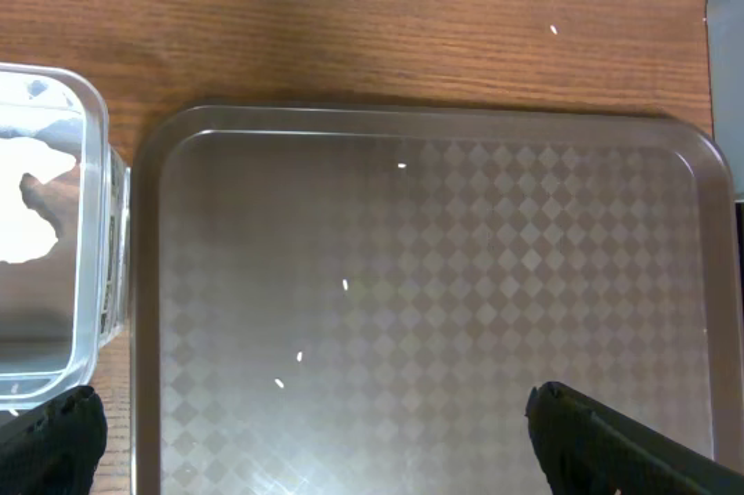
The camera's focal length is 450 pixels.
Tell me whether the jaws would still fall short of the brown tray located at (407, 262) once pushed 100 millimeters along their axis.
yes

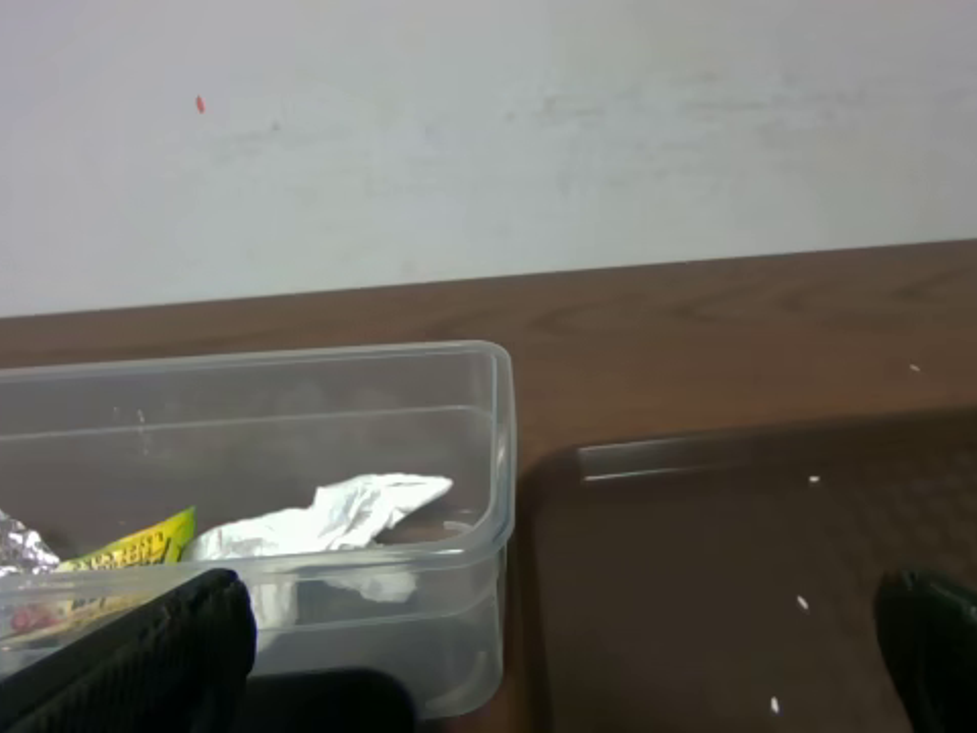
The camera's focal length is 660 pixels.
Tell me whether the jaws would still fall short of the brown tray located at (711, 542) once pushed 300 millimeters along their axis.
no

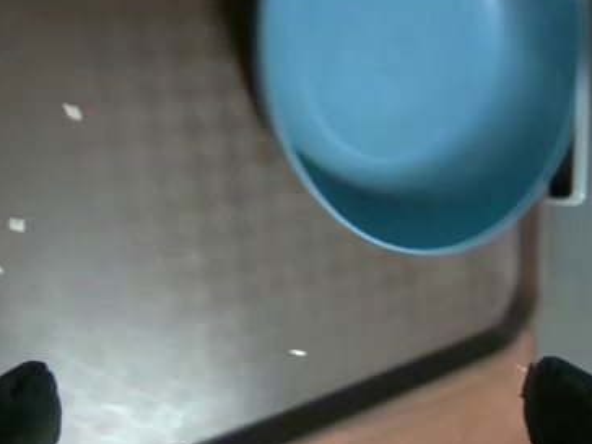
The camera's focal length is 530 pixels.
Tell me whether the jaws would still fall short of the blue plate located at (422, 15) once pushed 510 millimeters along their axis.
no

